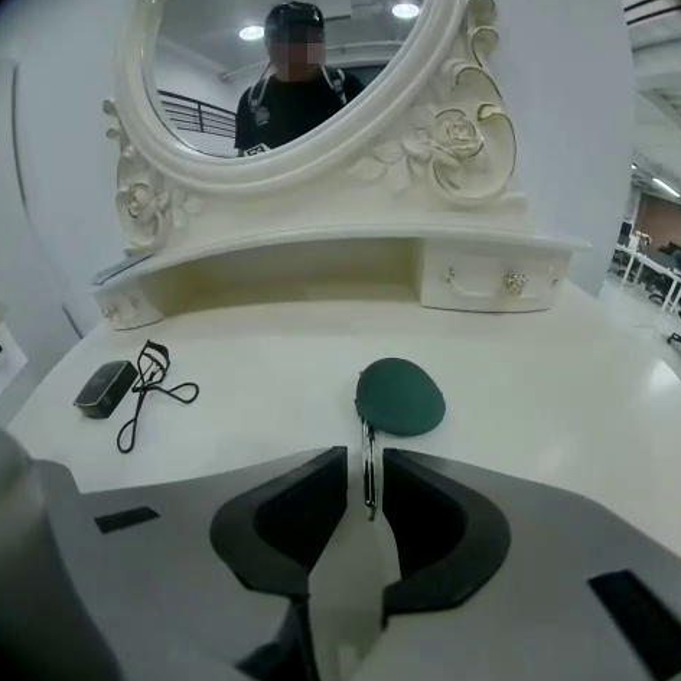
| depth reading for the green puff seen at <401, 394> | 12.5 cm |
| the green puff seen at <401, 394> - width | 5.3 cm |
